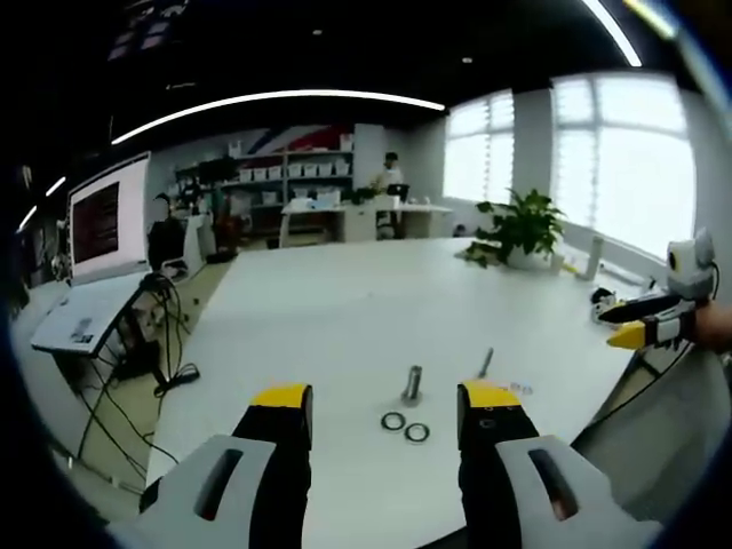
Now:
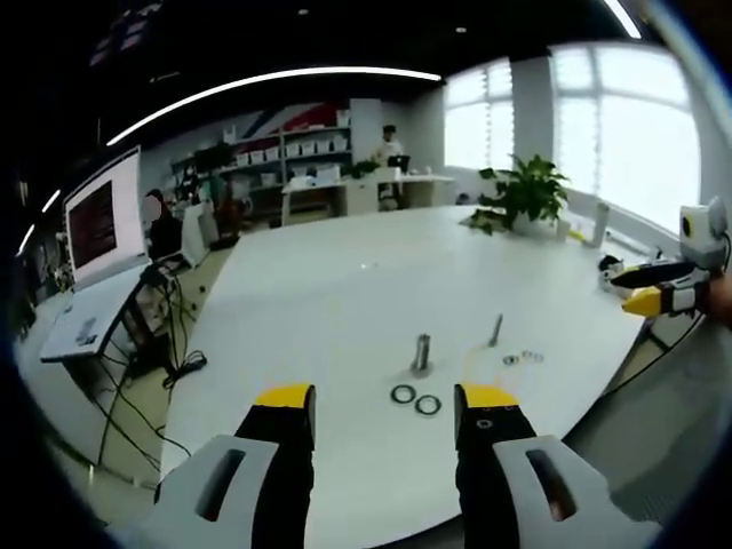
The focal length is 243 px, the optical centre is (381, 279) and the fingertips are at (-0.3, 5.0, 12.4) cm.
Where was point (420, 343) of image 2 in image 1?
[412, 373]
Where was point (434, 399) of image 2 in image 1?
[422, 427]
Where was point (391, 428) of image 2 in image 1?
[382, 452]
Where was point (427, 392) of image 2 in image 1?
[416, 420]
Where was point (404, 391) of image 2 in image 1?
[394, 419]
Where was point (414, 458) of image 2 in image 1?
[404, 481]
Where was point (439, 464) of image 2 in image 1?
[431, 485]
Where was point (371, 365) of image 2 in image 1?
[363, 391]
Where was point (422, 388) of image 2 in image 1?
[412, 416]
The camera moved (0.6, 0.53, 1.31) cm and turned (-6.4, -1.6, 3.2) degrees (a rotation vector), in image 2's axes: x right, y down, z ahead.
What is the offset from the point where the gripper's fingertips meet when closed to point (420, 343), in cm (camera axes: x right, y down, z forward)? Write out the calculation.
Same point in image 1: (412, 373)
Lens distortion: small
Without the rotation = (412, 373) rotated by (6.4, 1.6, -3.2) degrees = (422, 341)
Parallax in x = 422 − 420 = 2 px, too small to triangulate
Estimated depth ≈ 31.2 cm
Right of the camera ≈ 5.2 cm
Down from the camera ≈ 8.5 cm
Offset = (right, down, depth) − fingertips = (5.2, 8.5, 31.2) − (-0.3, 5.0, 12.4) = (5.5, 3.5, 18.8) cm
Between the fingers? no
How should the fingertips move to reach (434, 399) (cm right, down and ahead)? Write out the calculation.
Same point in image 1: (422, 427)
Lens distortion: too large to triangulate
Estimated depth ≈ 29.5 cm
Right of the camera ≈ 7.1 cm
Down from the camera ≈ 16.2 cm
Offset = (right, down, depth) − fingertips = (7.1, 16.2, 29.5) − (-0.3, 5.0, 12.4) = (7.4, 11.2, 17.1) cm
Between the fingers? no
